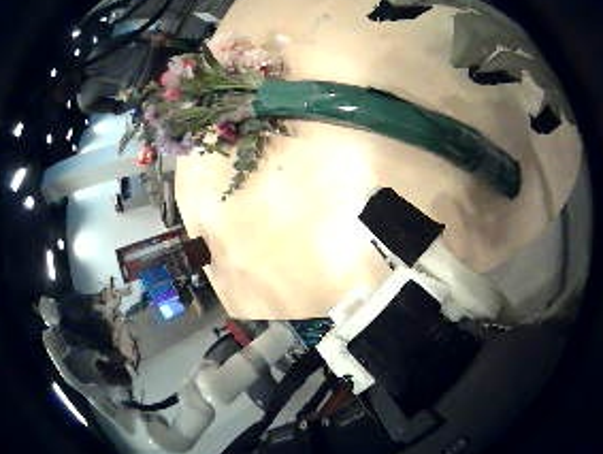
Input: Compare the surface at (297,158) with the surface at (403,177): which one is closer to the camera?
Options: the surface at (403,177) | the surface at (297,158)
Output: the surface at (403,177)
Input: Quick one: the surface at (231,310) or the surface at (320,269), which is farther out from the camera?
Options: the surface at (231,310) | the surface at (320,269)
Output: the surface at (231,310)
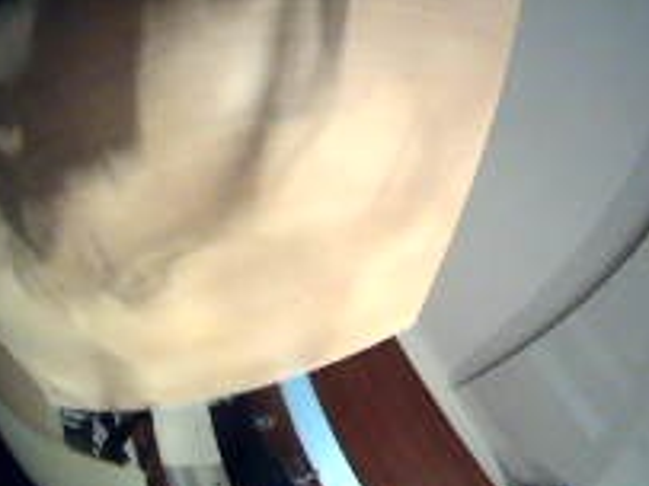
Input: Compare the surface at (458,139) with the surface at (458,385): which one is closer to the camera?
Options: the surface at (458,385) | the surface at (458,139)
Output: the surface at (458,139)
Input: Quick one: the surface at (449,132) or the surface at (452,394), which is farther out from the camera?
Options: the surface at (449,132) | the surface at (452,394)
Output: the surface at (452,394)
